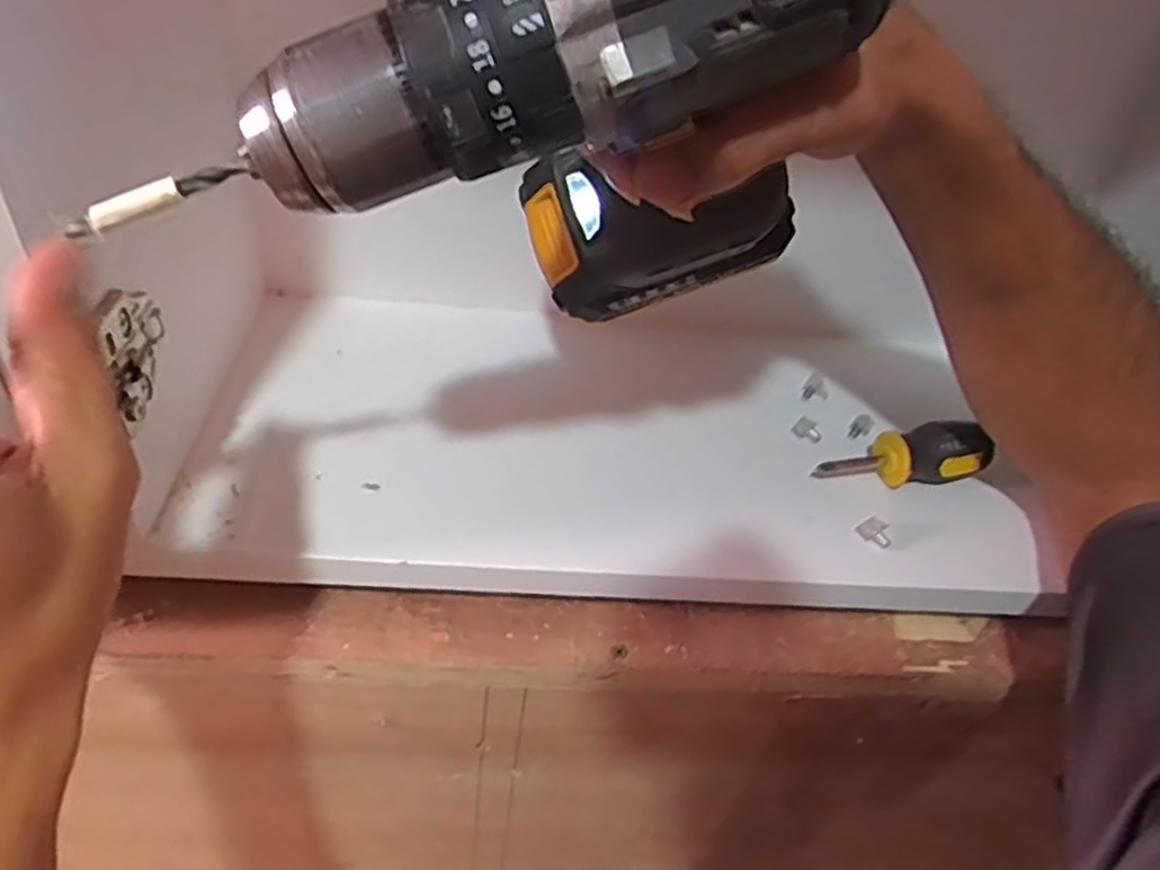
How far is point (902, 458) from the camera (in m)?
0.410
